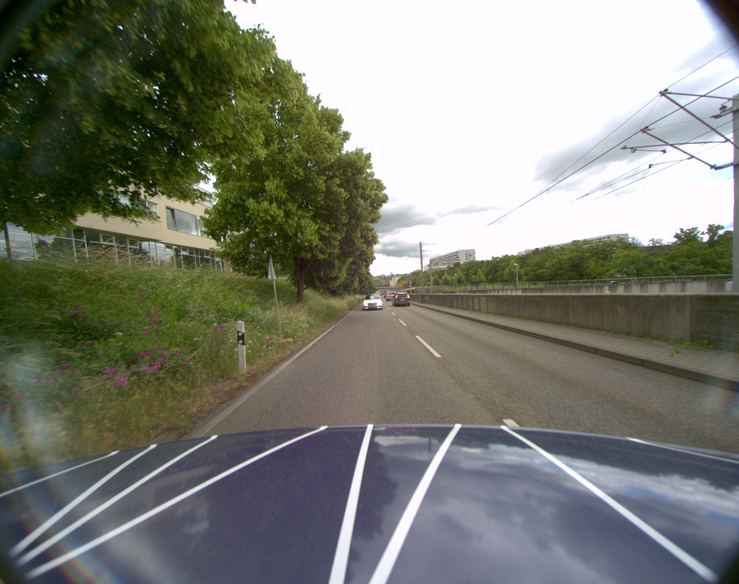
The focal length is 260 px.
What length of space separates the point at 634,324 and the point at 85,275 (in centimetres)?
1386

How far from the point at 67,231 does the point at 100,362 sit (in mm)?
4133

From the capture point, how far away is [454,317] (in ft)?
51.4

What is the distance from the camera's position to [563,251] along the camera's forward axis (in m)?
59.1

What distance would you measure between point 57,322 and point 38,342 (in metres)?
0.68

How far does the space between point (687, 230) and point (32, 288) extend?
255 ft

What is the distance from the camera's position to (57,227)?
18.1 feet

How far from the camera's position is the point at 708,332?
5.02 m

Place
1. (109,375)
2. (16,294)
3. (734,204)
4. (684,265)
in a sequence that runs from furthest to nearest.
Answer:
(684,265) → (734,204) → (16,294) → (109,375)

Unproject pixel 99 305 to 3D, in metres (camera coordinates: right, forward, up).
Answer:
(-6.10, 5.83, -0.25)

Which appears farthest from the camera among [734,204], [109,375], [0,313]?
[734,204]

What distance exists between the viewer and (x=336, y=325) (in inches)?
560

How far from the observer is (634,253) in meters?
44.6

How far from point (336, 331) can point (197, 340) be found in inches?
251

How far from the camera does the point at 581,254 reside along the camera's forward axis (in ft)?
193

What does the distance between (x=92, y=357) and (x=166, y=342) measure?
1918mm

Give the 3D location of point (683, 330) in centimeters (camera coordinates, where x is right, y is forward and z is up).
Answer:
(653, 542, -74)

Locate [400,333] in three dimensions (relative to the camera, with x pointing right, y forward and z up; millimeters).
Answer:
(1207, 10653, -1572)

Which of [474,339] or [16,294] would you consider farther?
[474,339]

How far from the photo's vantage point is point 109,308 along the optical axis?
19.5 feet

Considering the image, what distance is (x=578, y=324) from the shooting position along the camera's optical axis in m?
8.15

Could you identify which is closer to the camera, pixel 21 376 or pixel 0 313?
pixel 21 376

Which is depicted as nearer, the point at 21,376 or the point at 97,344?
the point at 21,376
